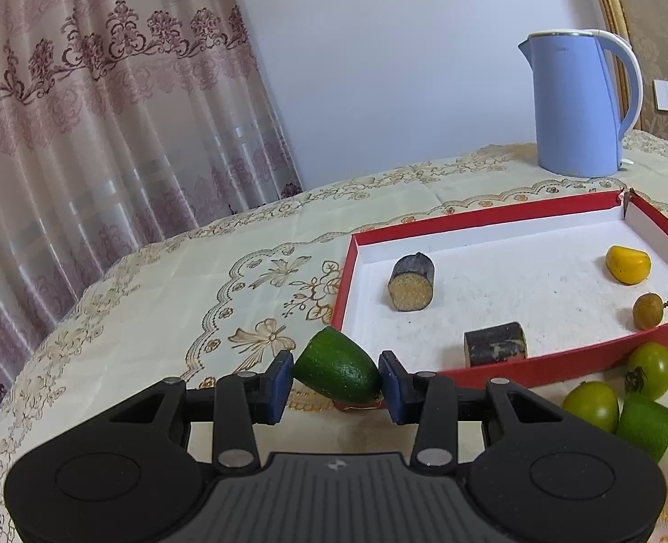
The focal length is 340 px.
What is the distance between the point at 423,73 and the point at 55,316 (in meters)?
1.271

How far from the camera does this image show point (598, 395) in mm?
119

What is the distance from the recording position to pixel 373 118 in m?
1.113

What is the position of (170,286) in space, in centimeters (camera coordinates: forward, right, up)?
(44.8, -23.5, -2.1)

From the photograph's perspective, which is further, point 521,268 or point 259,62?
point 259,62

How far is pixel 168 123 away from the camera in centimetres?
86.2

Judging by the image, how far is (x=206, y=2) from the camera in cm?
90.1

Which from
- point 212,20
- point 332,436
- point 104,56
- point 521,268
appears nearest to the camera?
point 332,436

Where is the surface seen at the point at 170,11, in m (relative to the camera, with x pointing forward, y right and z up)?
(0.819, -0.570, 0.912)

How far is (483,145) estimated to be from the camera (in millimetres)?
1008

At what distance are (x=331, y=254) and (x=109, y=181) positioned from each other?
0.712m

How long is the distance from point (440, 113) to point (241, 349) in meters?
1.040

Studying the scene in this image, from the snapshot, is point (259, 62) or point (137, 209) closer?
point (137, 209)

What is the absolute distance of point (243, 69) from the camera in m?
1.125

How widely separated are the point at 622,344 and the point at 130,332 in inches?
18.81

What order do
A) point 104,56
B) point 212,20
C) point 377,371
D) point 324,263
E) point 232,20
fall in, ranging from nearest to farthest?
point 377,371
point 324,263
point 104,56
point 212,20
point 232,20

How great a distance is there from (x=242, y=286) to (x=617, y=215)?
1.437ft

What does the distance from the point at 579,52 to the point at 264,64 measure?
44.90 inches

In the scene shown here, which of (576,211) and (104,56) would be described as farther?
(104,56)

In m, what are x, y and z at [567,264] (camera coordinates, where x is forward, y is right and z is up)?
(0.247, 0.205, 0.007)

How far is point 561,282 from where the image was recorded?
0.232 m

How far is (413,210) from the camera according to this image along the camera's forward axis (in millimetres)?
435

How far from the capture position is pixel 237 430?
6.9 centimetres
